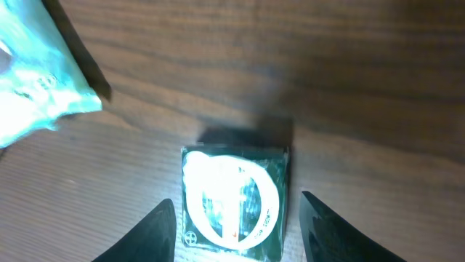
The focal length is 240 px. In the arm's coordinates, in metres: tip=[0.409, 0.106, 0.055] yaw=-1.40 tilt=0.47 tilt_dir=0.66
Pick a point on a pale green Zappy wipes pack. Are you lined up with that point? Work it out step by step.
Pale green Zappy wipes pack: pixel (46, 91)
Going straight down, the gripper lands at: (240, 200)
Offset right in the picture ≈ -0.134 m
Offset up in the picture ≈ 0.059 m
Picture right, in the arm's axes = (cos(yaw), sin(yaw)) = (cos(-1.40), sin(-1.40)) = (0.170, -0.985)
Picture up, in the arm's axes = (-sin(yaw), cos(yaw)) = (0.985, 0.170)
Move = offset right × picture right + offset up × picture up = -0.134 × (0.170, -0.985) + 0.059 × (0.985, 0.170) = (0.035, 0.142) m
Goal = tip + move = (0.409, 0.106) + (0.035, 0.142) = (0.444, 0.248) m
Distance to move = √(0.035² + 0.142²) = 0.146 m
Lined up (within 0.02 m)? 0.146 ≥ 0.02, so no
